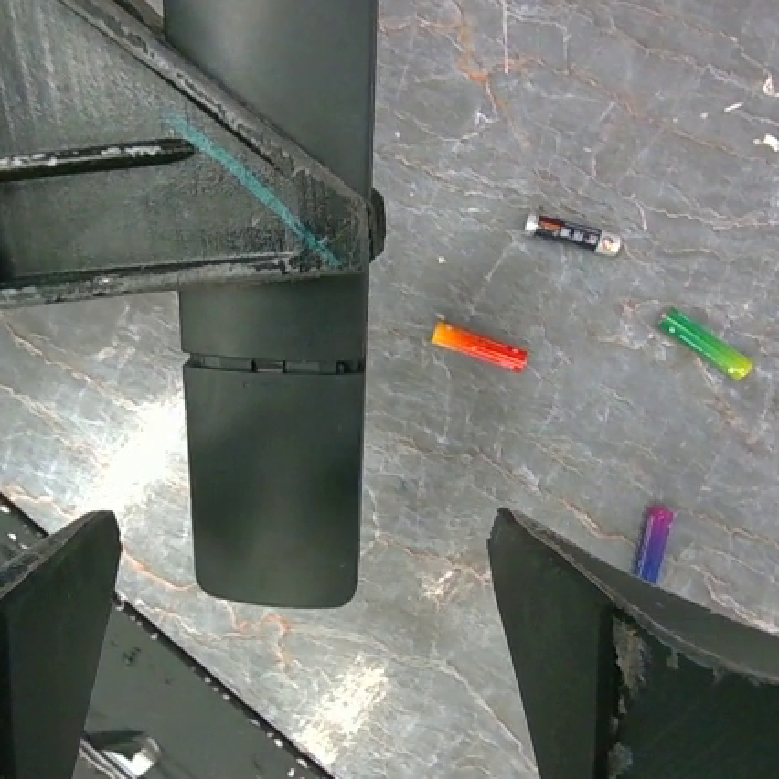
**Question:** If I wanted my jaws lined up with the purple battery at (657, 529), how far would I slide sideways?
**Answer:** Right by 15.5 cm.

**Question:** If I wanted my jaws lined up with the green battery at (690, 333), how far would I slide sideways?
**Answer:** Right by 17.0 cm.

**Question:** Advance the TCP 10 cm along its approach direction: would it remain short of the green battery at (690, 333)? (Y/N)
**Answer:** Y.

